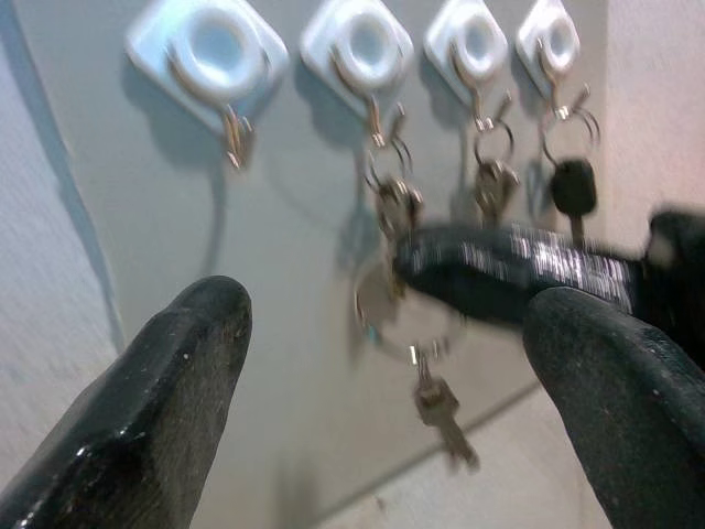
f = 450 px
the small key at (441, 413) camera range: 0.248 meters
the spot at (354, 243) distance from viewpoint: 0.198 meters
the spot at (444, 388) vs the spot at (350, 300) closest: the spot at (350, 300)
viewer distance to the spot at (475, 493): 0.279 meters
